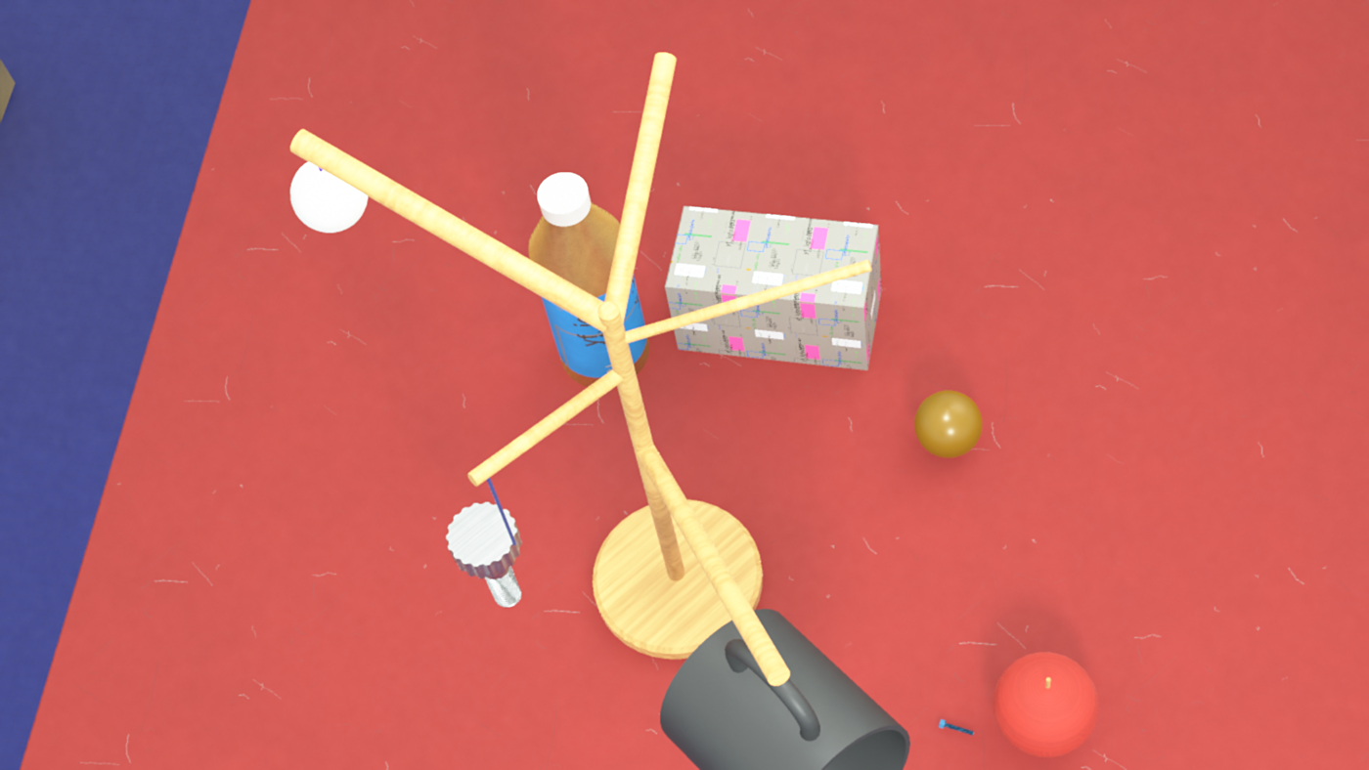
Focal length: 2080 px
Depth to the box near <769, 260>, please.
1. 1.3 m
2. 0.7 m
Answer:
1. 1.3 m
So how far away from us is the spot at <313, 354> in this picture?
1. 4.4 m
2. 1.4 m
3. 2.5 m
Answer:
2. 1.4 m
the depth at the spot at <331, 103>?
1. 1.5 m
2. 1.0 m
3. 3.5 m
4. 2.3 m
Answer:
1. 1.5 m
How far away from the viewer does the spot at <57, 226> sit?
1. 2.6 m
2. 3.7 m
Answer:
1. 2.6 m
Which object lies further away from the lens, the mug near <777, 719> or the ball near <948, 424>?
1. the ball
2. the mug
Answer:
1. the ball
